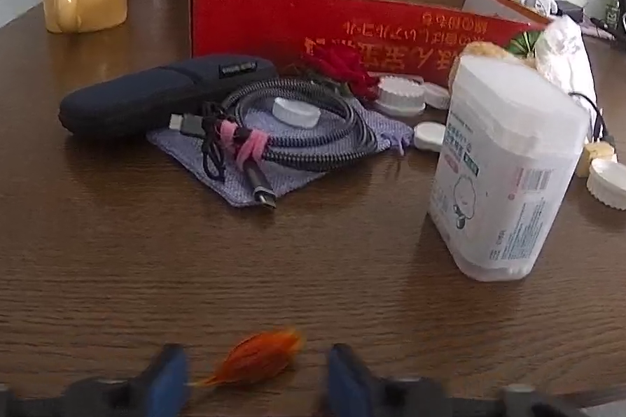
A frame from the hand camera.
From the red cardboard box near column 407, row 23, how far is the small orange leaf near column 263, row 355, in centimetres? 31.3 centimetres
What's farther from the viewpoint: the red cardboard box near column 407, row 23 or the small orange leaf? The red cardboard box
What would the small orange leaf measure tip to tip, in centimetres? 3.6 centimetres
